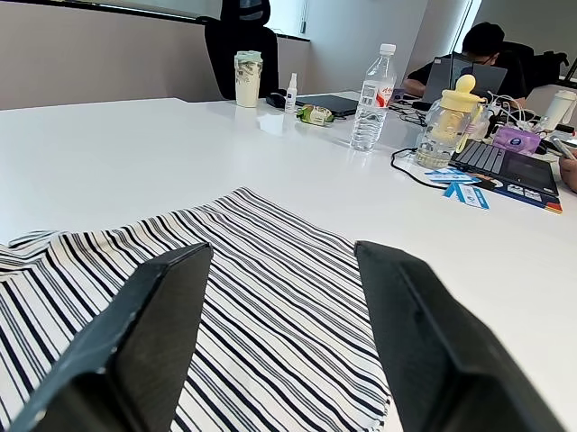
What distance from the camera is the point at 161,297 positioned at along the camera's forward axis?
0.07 m

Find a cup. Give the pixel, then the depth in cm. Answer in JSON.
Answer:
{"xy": [246, 80], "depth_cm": 88.6}

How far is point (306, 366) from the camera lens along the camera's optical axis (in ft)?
0.69

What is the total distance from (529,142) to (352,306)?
1036mm

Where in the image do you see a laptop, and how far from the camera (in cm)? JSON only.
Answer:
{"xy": [505, 166], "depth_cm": 74.2}

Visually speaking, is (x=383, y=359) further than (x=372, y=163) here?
No

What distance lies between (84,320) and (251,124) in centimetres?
64.3

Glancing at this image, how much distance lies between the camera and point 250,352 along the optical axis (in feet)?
0.70

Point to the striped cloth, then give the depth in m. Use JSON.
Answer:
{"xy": [270, 342], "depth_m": 0.222}

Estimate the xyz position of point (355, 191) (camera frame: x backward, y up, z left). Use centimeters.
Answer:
(-49.4, 7.4, -12.2)

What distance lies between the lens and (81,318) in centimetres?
21.5

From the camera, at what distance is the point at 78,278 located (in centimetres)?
24.5

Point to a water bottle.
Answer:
(373, 100)

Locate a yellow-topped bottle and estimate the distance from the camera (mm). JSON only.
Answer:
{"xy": [445, 125], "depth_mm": 617}

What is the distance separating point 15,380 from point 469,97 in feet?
2.57

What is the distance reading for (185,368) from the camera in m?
0.08

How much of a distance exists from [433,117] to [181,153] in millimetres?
569

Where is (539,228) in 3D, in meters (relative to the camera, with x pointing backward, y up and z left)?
(-0.480, 0.007, -0.443)

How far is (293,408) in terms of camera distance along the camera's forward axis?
0.18 meters

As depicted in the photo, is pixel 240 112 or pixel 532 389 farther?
pixel 240 112

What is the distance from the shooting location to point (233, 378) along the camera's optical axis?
0.642ft

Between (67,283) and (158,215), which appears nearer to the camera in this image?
(67,283)
